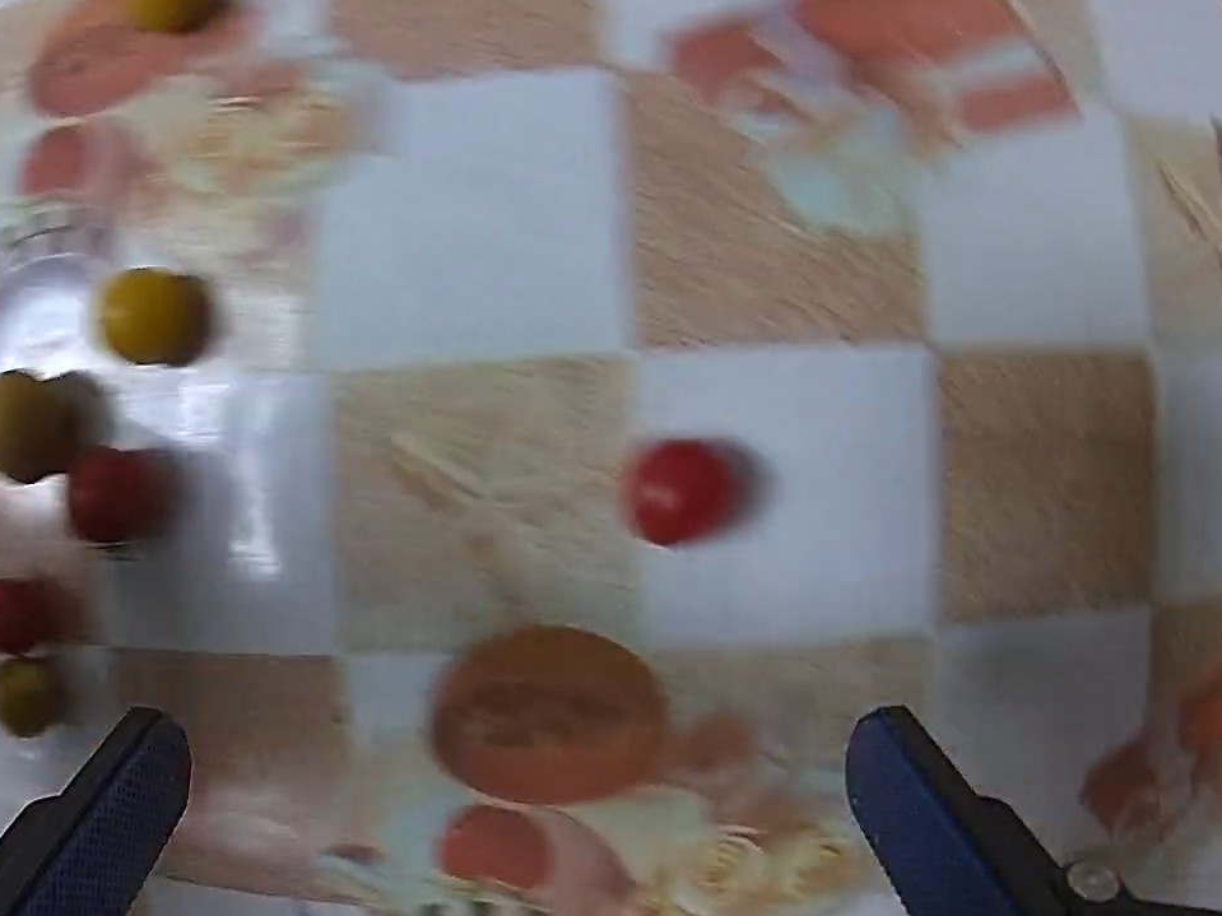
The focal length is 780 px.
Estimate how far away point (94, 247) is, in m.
0.169
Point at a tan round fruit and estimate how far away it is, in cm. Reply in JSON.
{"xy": [27, 431], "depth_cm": 15.8}
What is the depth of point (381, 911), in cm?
16.9
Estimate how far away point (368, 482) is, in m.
0.166
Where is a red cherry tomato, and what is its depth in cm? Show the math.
Pixel: (678, 482)
Opposite edges: (625, 500), (741, 481)
Apparent size = √((741 − 625)² + (500 − 481)²) = 118 px
Actual size ≈ 2.3 cm
Depth = focal length × actual size / apparent size = 780 × 2.3 / 118 = 15.2 cm
